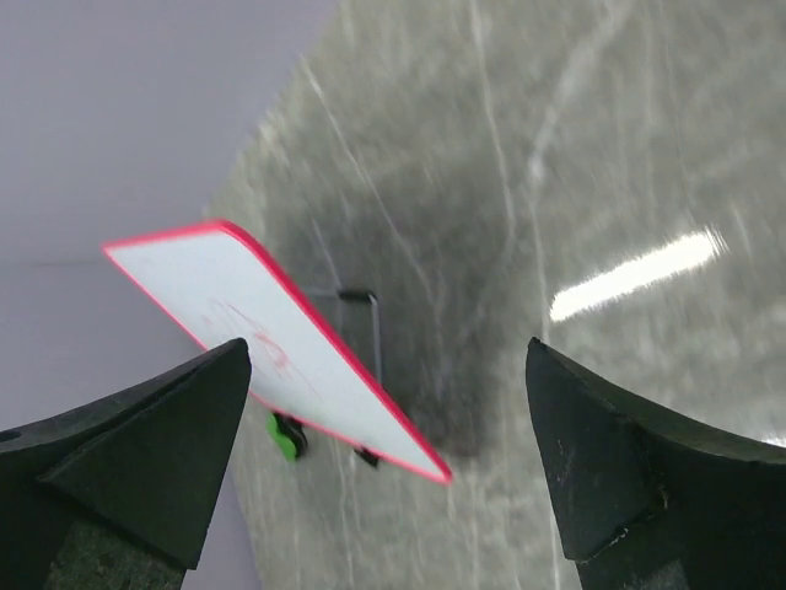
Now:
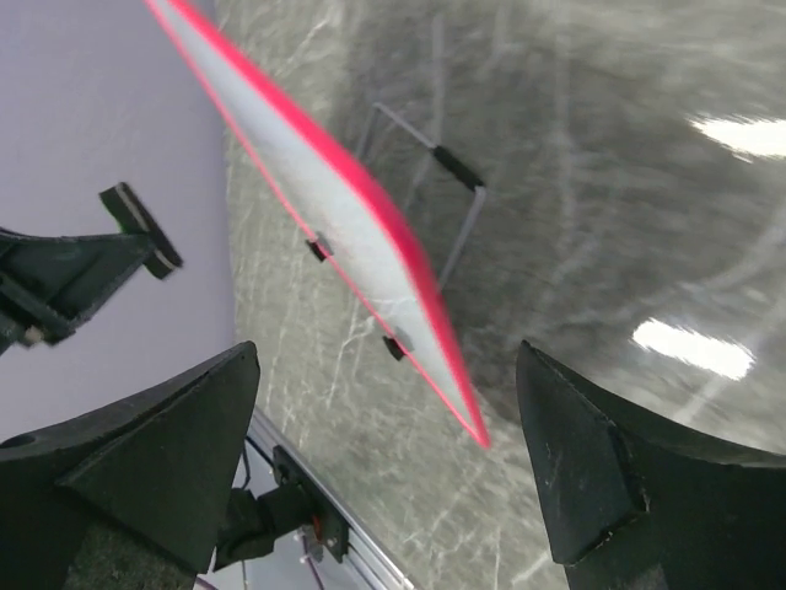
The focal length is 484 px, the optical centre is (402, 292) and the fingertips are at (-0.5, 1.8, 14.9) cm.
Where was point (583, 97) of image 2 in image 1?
[396, 210]
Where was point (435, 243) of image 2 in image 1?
[365, 357]
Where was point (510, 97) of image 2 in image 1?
[365, 235]
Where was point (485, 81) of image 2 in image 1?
[350, 236]
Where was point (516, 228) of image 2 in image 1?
[402, 307]
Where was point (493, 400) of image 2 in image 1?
[450, 449]
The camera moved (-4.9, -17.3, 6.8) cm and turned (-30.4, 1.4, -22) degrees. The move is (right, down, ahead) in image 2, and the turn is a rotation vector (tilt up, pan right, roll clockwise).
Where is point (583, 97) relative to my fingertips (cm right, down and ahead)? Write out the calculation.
Match in image 1: (396, 210)
Lens distortion: small
Corrected for the turn = (396, 210) rotated by (30.4, -1.4, 22) degrees = (480, -103)
Shift in y = -103 - 97 = -200 px
Pixels from centre = -103 - 292 = -395 px
Depth = (focal length · move down - pixels from centre · move ahead) / shift = (484 · (-17.3) - (-395) · 6.8) / (-200) = (-8373.2 - (-2686)) / (-200) = -5687.2 / (-200) = 28.4 cm
Right of the camera ≈ 10.8 cm
Down from the camera ≈ -11.5 cm
From the fingertips = (right, down, depth) - fingertips = (10.8, -11.5, 28.4) - (-0.5, 1.8, 14.9) = (11.3, -13.3, 13.5) cm
Would the fingertips close on that exact spot? no
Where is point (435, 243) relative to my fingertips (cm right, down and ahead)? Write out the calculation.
Match in image 1: (365, 357)
Lens distortion: small
Corrected for the turn = (365, 357) rotated by (30.4, -1.4, 22) degrees = (379, 72)
Shift in y = 72 - 243 = -171 px
Pixels from centre = 72 - 292 = -220 px
Depth = (focal length · move down - pixels from centre · move ahead) / shift = (484 · (-17.3) - (-220) · 6.8) / (-171) = (-8373.2 - (-1496)) / (-171) = -6877.2 / (-171) = 40.2 cm
Right of the camera = (x - centre x) · depth / focal length = (435 - 402) · 40.2 / 484 = 2.7 cm
Down from the camera = (y - centre y) · depth / focal length = (243 - 292) · 40.2 / 484 = -4.1 cm
From the fingertips = (right, down, depth) - fingertips = (2.7, -4.1, 40.2) - (-0.5, 1.8, 14.9) = (3.2, -5.9, 25.3) cm
Would the fingertips close on that exact spot? no
